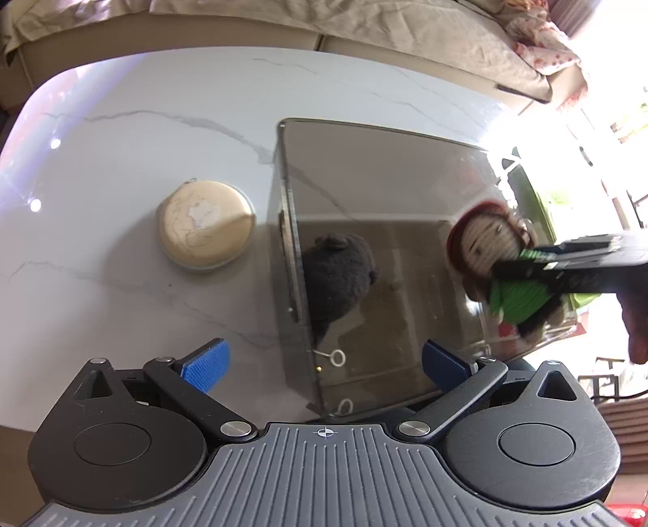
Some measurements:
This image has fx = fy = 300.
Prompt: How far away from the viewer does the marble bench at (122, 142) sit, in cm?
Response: 31.4 cm.

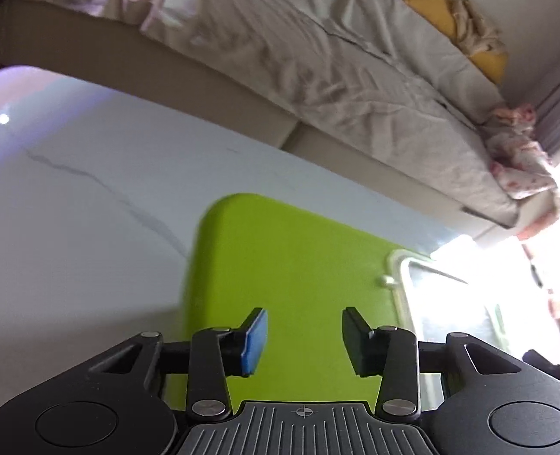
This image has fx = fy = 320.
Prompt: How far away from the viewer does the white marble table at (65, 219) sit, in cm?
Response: 30.5 cm.

